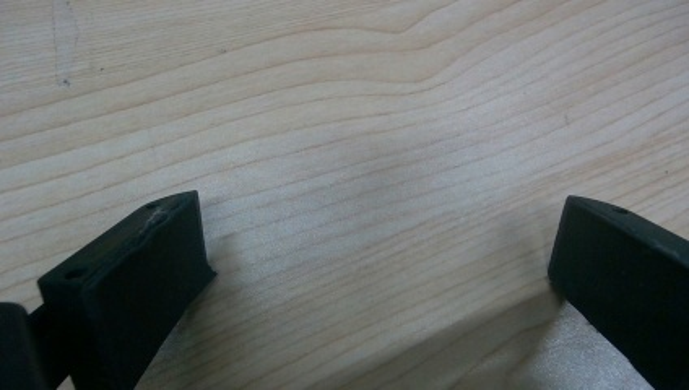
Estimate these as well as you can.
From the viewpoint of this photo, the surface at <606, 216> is 7.0 cm away.
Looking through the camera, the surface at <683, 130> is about 11.6 cm away.
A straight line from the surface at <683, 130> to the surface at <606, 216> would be 7.9 cm long.
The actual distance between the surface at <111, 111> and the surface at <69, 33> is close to 4.4 cm.
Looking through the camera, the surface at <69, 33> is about 13.3 cm away.
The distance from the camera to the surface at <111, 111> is 11.9 cm.
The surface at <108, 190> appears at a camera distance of 10.7 cm.
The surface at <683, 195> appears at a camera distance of 10.6 cm.
